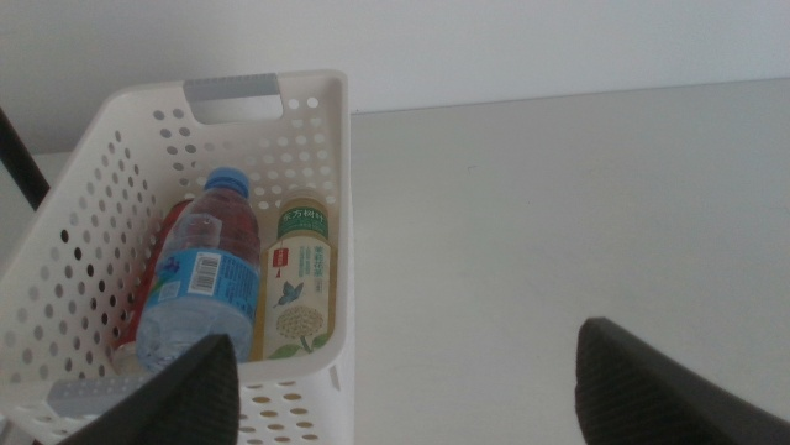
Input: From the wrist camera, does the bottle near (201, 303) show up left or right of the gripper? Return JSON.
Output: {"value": "left"}
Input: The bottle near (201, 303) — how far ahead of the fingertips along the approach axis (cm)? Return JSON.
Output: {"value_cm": 18.1}
